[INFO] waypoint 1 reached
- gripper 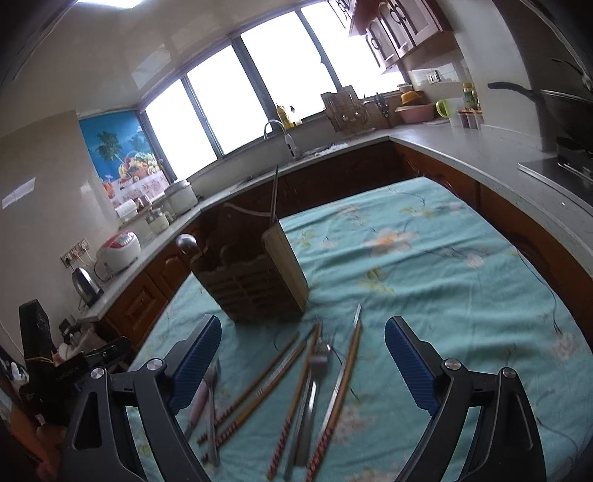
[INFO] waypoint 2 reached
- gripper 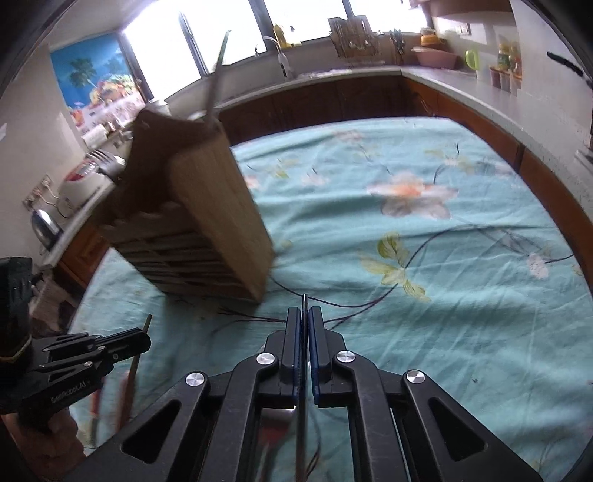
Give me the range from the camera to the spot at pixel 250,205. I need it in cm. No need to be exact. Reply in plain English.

Looks like 18 centimeters.

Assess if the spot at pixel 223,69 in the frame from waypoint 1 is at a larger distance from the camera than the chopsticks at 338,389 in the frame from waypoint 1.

Yes

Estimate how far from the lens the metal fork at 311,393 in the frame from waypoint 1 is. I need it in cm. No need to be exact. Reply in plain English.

Its depth is about 22 centimeters.

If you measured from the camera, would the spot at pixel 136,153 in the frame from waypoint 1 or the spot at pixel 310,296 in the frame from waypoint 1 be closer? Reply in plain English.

the spot at pixel 310,296 in the frame from waypoint 1

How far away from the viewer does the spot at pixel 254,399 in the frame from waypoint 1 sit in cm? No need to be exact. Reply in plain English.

It's about 24 centimeters away.

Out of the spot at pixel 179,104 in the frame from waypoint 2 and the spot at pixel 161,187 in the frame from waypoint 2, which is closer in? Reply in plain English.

That would be the spot at pixel 161,187 in the frame from waypoint 2.

